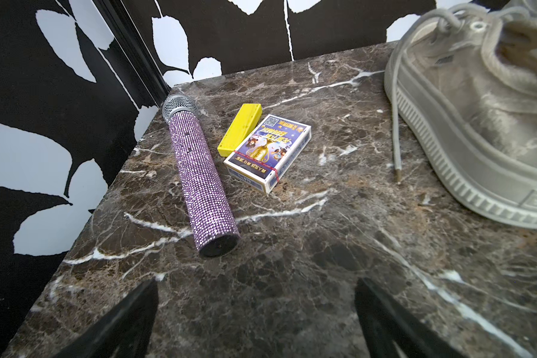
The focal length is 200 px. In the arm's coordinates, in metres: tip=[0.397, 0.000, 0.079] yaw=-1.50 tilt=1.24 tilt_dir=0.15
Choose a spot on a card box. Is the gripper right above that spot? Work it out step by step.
Card box: at (268, 151)
Where the gripper would land: (274, 316)
Gap right in the image ≈ 0.008 m (as if seen from straight overhead; perspective puts the point's pixel left of the landing spot)
Gap up in the image ≈ 0.136 m
Image right, in the arm's axes = (cos(yaw), sin(yaw)) = (cos(-1.50), sin(-1.50)) = (0.071, -0.997)
Image up, in the arm's axes = (-sin(yaw), cos(yaw)) = (0.997, 0.071)
Move = gap right · image right + gap up · image up = 0.008 · (0.071, -0.997) + 0.136 · (0.997, 0.071) = (0.136, 0.002) m
New position = tip + move = (0.397, 0.000) + (0.136, 0.002) = (0.533, 0.002) m
Distance to move = √(0.136² + 0.002²) = 0.136 m
Lined up (within 0.02 m)? 0.136 ≥ 0.02, so no
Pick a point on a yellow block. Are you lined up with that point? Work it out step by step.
Yellow block: at (239, 130)
Where the gripper would land: (274, 316)
Gap right in the image ≈ -0.028 m
Gap up in the image ≈ 0.188 m
Image right, in the arm's axes = (cos(yaw), sin(yaw)) = (cos(-1.50), sin(-1.50)) = (0.071, -0.997)
Image up, in the arm's axes = (-sin(yaw), cos(yaw)) = (0.997, 0.071)
Move = gap right · image right + gap up · image up = -0.028 · (0.071, -0.997) + 0.188 · (0.997, 0.071) = (0.185, 0.041) m
New position = tip + move = (0.397, 0.000) + (0.185, 0.041) = (0.582, 0.041) m
Distance to move = √(0.185² + 0.041²) = 0.189 m
Lined up (within 0.02 m)? 0.189 ≥ 0.02, so no
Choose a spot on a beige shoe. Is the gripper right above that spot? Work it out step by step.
Beige shoe: at (482, 124)
Where the gripper would land: (274, 316)
Gap right in the image ≈ 0.153 m
Gap up in the image ≈ 0.082 m
Image right, in the arm's axes = (cos(yaw), sin(yaw)) = (cos(-1.50), sin(-1.50)) = (0.071, -0.997)
Image up, in the arm's axes = (-sin(yaw), cos(yaw)) = (0.997, 0.071)
Move = gap right · image right + gap up · image up = 0.153 · (0.071, -0.997) + 0.082 · (0.997, 0.071) = (0.093, -0.147) m
New position = tip + move = (0.397, 0.000) + (0.093, -0.147) = (0.490, -0.147) m
Distance to move = √(0.093² + (-0.147)²) = 0.174 m
Lined up (within 0.02 m)? 0.174 ≥ 0.02, so no
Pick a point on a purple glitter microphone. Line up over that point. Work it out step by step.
Purple glitter microphone: at (200, 173)
Where the gripper would land: (274, 316)
Gap right in the image ≈ -0.058 m
Gap up in the image ≈ 0.105 m
Image right, in the arm's axes = (cos(yaw), sin(yaw)) = (cos(-1.50), sin(-1.50)) = (0.071, -0.997)
Image up, in the arm's axes = (-sin(yaw), cos(yaw)) = (0.997, 0.071)
Move = gap right · image right + gap up · image up = -0.058 · (0.071, -0.997) + 0.105 · (0.997, 0.071) = (0.101, 0.065) m
New position = tip + move = (0.397, 0.000) + (0.101, 0.065) = (0.498, 0.065) m
Distance to move = √(0.101² + 0.065²) = 0.120 m
Lined up before moving (within 0.02 m)? 0.120 ≥ 0.02, so no
